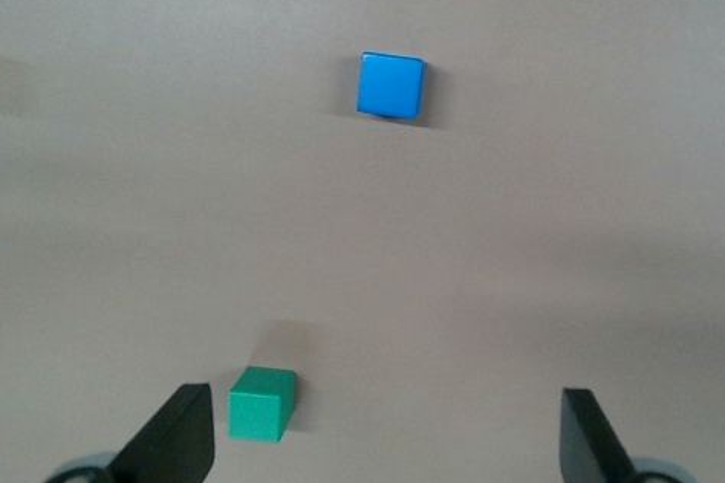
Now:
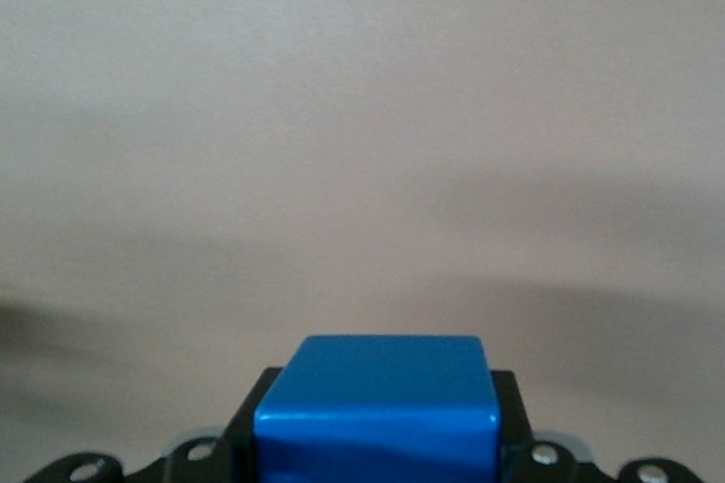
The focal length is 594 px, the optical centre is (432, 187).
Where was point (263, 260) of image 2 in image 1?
[174, 41]
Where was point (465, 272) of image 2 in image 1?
[298, 47]
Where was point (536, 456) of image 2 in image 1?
on the gripper
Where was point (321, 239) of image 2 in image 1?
[210, 27]
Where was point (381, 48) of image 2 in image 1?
out of view
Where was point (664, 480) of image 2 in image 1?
on the gripper
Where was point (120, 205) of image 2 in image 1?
[83, 7]
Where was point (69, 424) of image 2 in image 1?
[52, 156]
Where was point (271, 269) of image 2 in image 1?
[179, 47]
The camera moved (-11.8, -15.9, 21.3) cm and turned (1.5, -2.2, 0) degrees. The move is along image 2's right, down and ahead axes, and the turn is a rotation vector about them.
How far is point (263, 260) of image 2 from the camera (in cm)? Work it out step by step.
In image 1: (174, 41)
Lens distortion: small
Corrected for the turn = (174, 41) rotated by (-1.5, 2.2, 0) degrees = (202, 60)
Shift in y = 60 - 260 = -200 px
Pixels from centre = 60 - 187 = -127 px
Depth = (focal length * move down - pixels from centre * move ahead) / shift = (594 * (-15.9) - (-127) * 21.3) / (-200) = (-9444.6 - (-2705.1)) / (-200) = -6739.5 / (-200) = 33.7 cm
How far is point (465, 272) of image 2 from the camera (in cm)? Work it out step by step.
In image 1: (298, 47)
Lens distortion: small
Corrected for the turn = (298, 47) rotated by (-1.5, 2.2, 0) degrees = (322, 64)
Shift in y = 64 - 272 = -208 px
Pixels from centre = 64 - 187 = -123 px
Depth = (focal length * move down - pixels from centre * move ahead) / shift = (594 * (-15.9) - (-123) * 21.3) / (-208) = (-9444.6 - (-2619.9)) / (-208) = -6824.7 / (-208) = 32.8 cm
